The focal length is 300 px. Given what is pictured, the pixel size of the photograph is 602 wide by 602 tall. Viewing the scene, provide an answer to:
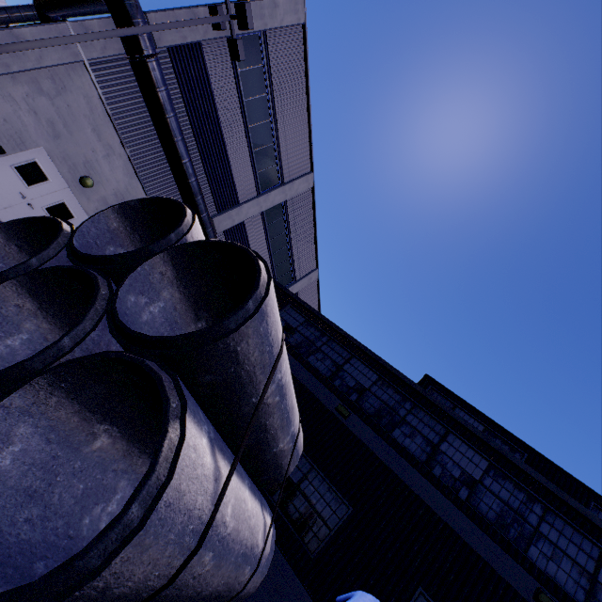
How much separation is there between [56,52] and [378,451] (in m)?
15.9

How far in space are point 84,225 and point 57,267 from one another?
1.21 m

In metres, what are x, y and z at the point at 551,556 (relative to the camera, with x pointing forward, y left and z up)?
(7.16, -5.96, -6.07)

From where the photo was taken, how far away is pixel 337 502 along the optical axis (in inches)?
324

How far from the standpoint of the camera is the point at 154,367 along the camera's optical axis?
2984 mm

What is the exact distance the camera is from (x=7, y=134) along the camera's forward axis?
32.4ft

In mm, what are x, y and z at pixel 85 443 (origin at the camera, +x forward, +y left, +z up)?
(3709, 2660, -1756)

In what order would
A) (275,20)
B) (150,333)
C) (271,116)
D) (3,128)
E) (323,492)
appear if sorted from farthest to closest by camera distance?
(271,116) → (275,20) → (3,128) → (323,492) → (150,333)

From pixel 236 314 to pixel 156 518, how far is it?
1.88 m

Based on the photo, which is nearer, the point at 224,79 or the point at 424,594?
the point at 424,594

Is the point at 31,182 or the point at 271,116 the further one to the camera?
the point at 271,116

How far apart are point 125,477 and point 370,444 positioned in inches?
268

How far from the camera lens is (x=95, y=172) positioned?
11.9 meters

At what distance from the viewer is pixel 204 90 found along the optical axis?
13.1 meters

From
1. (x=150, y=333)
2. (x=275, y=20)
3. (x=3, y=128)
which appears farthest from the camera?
(x=275, y=20)

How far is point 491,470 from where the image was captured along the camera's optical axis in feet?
27.8

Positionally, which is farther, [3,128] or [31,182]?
[31,182]

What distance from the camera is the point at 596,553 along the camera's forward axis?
281 inches

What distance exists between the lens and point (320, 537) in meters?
7.75

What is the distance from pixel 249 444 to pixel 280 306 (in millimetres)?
8577

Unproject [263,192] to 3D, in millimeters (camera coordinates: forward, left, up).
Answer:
(17812, 2199, 6429)

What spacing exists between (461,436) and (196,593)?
27.1 ft

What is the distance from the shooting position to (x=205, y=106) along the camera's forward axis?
527 inches
